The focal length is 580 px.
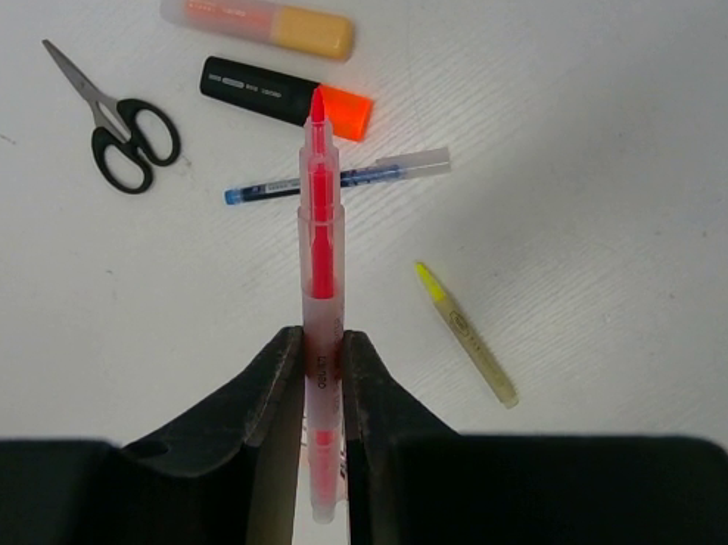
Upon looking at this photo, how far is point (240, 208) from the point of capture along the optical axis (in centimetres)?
36.9

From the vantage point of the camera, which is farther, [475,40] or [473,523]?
[475,40]

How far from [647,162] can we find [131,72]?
318 mm

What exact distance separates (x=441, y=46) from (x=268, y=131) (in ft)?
0.377

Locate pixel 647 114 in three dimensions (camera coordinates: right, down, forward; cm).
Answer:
(15.9, -8.9, 32.5)

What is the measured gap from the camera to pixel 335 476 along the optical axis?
17.7 centimetres

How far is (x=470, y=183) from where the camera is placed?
346 millimetres

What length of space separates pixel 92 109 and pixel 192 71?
2.91 inches

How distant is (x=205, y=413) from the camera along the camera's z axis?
88mm

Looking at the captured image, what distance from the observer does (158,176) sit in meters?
0.373

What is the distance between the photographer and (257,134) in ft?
1.176

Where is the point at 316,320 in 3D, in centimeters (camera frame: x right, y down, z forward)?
(-1.1, 1.1, 13.3)

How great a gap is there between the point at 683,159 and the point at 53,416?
453 millimetres

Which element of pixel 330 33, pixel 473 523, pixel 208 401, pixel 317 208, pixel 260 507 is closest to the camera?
pixel 473 523

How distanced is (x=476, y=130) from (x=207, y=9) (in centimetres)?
17.5

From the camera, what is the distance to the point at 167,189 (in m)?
0.373

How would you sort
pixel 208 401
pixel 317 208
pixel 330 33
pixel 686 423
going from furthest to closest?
1. pixel 686 423
2. pixel 330 33
3. pixel 317 208
4. pixel 208 401

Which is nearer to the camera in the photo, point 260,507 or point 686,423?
point 260,507

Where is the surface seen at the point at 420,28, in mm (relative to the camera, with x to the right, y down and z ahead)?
(33, -141, 334)

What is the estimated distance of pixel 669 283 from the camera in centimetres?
34.0

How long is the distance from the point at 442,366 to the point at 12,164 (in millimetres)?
321

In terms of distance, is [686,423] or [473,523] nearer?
[473,523]

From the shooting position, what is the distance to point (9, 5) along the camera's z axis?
36.6 cm
